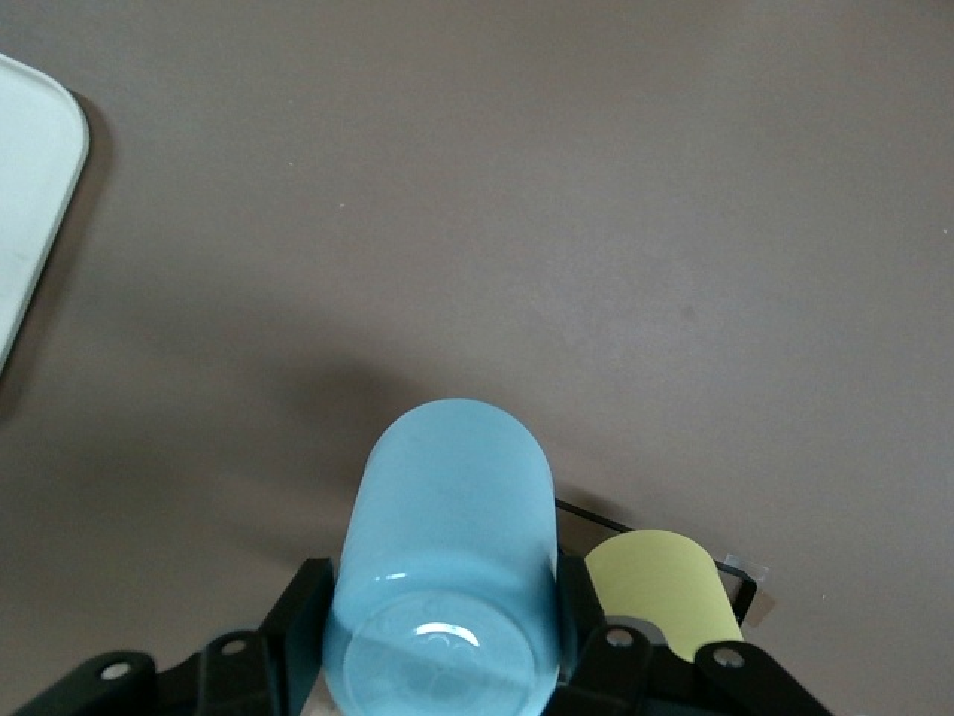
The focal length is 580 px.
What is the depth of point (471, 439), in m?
0.192
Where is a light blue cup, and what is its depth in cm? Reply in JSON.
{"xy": [441, 627], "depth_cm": 13.2}
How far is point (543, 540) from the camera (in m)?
0.156
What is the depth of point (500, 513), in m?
0.154
